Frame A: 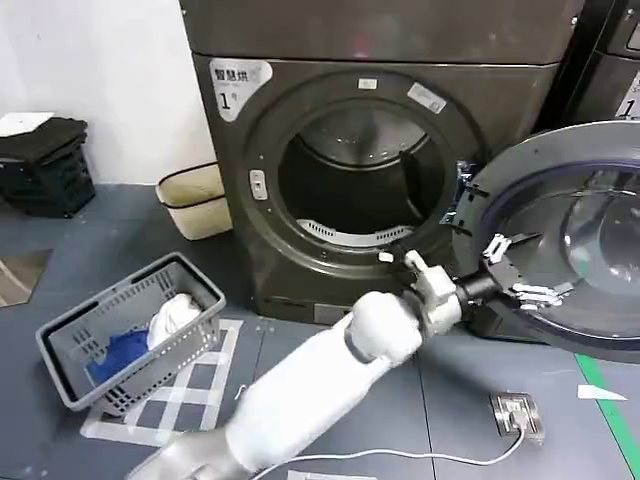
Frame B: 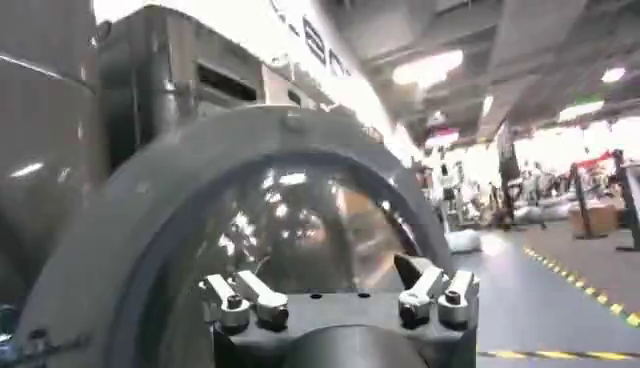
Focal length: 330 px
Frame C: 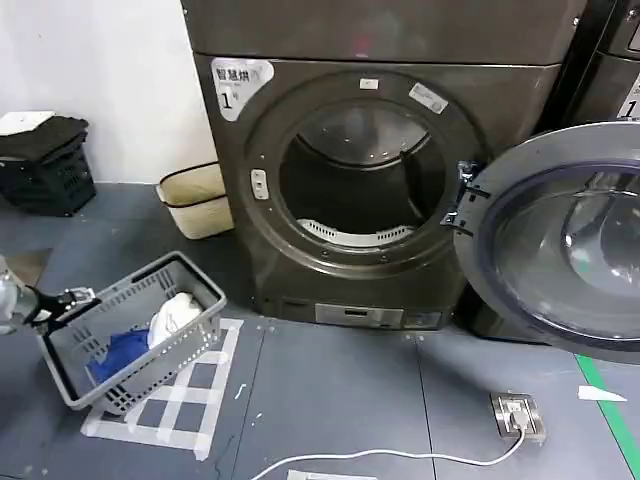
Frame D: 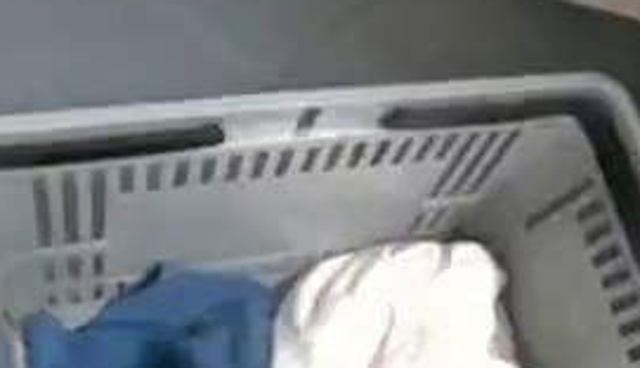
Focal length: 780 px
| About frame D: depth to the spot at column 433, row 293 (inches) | 22.8 |
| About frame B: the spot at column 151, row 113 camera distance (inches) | 18.4 |
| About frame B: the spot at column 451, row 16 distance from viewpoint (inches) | 176.4 |
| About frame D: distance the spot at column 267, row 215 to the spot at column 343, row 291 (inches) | 3.5 |
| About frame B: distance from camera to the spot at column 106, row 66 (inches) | 18.7 |
